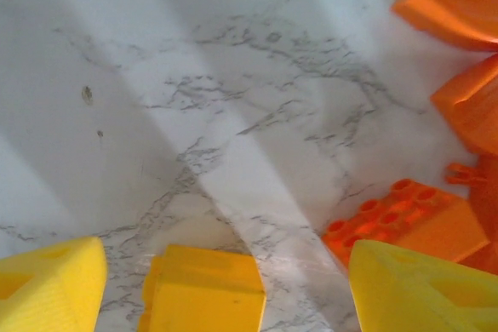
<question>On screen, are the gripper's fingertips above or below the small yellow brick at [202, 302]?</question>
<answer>above</answer>
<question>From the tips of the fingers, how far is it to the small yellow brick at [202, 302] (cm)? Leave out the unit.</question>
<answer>3.0</answer>
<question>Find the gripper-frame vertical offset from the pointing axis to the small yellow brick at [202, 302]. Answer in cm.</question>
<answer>down: 2.8</answer>
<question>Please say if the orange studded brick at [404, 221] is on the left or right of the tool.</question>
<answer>right</answer>
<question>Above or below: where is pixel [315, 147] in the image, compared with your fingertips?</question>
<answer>above</answer>
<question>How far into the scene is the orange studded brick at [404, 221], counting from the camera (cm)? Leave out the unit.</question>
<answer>11.9</answer>
